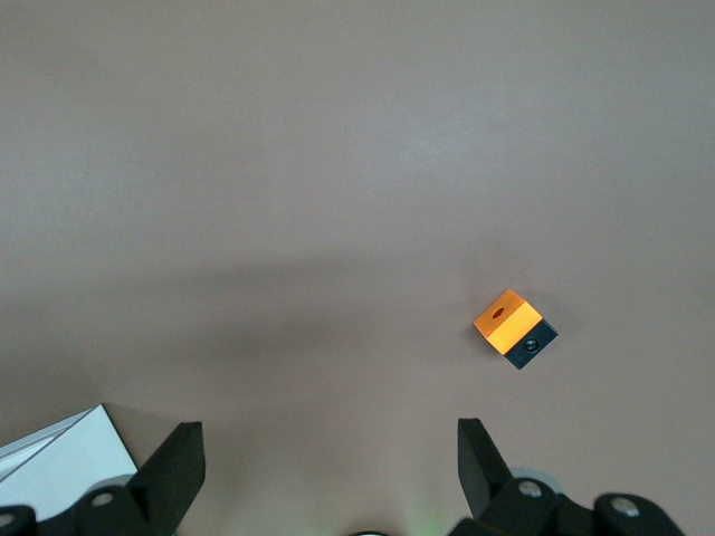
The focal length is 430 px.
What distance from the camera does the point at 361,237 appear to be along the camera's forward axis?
62.0cm

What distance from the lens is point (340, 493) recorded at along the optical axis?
695 mm

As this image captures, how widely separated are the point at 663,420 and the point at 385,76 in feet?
2.16

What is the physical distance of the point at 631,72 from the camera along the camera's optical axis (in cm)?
57.1

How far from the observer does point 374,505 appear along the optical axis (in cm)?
69.8

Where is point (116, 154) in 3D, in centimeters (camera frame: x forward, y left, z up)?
(60.7, 34.5, 16.3)

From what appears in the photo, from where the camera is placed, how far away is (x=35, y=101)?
0.60 metres

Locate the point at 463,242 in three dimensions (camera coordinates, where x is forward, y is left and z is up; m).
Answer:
(0.618, -0.147, 0.038)

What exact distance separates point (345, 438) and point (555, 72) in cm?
61.0

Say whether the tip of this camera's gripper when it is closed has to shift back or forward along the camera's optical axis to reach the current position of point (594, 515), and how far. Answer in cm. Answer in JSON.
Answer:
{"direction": "back", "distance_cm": 6.4}

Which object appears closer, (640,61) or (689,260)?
(640,61)

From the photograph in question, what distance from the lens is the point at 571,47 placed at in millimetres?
568

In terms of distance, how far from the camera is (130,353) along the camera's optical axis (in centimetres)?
65.9

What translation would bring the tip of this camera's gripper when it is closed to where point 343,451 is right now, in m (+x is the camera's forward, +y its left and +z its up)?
(0.517, 0.016, -0.228)

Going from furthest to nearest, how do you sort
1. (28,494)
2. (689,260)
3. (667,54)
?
(689,260) > (667,54) > (28,494)

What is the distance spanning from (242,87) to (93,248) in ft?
1.06

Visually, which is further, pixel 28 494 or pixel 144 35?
pixel 144 35

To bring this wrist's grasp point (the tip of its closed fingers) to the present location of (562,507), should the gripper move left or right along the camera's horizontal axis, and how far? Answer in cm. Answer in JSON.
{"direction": "right", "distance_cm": 5.9}

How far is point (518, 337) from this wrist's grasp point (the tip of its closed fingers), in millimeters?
460

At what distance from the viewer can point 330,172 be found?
60.5 centimetres

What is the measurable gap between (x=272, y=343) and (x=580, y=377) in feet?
1.54

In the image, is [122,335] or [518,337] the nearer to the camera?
[518,337]

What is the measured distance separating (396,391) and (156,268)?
0.40 meters

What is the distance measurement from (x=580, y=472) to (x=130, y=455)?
71.6 centimetres

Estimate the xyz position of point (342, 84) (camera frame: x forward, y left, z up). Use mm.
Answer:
(584, 24, 251)

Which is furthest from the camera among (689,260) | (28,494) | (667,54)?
(689,260)

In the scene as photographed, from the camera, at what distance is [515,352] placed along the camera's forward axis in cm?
57.1
